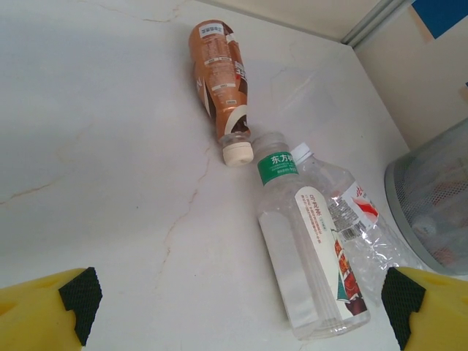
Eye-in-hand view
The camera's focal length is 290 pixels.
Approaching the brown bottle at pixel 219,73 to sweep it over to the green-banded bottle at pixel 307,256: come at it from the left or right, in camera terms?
Left.
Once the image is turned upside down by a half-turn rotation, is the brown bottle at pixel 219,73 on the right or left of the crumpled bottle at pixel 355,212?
Right.
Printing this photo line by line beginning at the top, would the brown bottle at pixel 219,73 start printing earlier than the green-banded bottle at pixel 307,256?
Yes.
